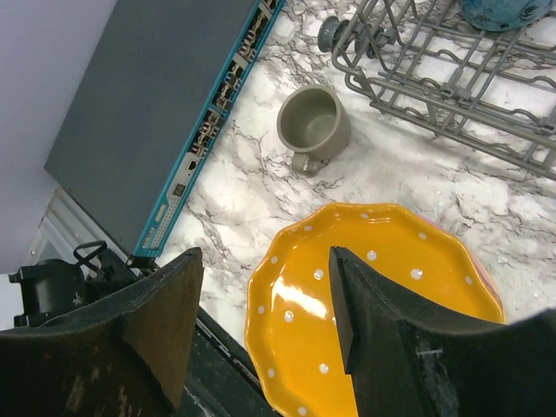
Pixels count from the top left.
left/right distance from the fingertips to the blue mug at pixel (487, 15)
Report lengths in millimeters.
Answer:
178 millimeters to the right
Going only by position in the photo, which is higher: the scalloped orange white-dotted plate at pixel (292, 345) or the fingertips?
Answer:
The fingertips
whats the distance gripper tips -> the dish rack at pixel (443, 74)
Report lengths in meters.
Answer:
Roughly 0.276 meters
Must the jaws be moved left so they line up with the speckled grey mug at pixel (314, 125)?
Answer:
No
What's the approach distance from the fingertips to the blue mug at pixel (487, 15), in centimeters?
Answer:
Roughly 22.1 centimeters
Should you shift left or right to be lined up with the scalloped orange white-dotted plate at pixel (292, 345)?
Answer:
Right
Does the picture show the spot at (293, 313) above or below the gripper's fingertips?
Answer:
Below
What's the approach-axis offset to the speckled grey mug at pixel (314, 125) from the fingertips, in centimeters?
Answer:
Roughly 22.6 centimeters
